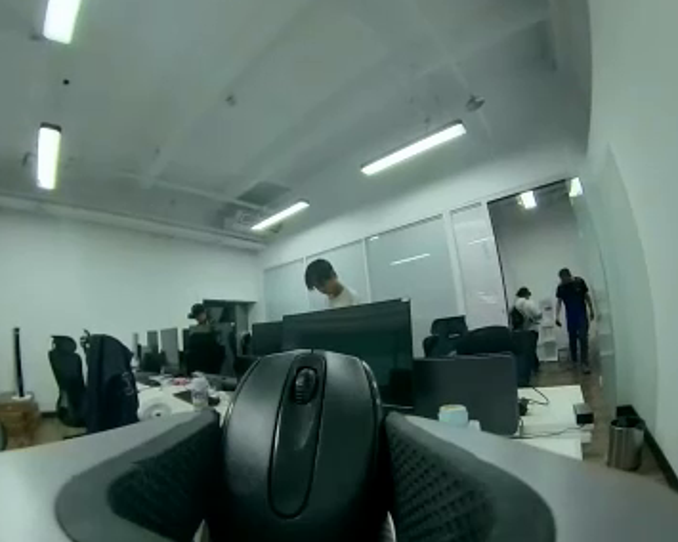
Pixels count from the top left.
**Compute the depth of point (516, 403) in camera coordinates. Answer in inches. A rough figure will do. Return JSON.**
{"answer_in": 35}

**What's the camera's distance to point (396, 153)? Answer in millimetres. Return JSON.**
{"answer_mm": 3444}

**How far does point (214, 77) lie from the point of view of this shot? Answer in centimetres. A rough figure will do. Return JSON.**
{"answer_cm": 276}

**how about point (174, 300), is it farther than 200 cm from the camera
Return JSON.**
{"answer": true}

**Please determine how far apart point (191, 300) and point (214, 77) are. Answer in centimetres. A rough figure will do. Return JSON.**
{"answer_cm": 402}

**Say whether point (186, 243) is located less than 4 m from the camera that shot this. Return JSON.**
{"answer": false}

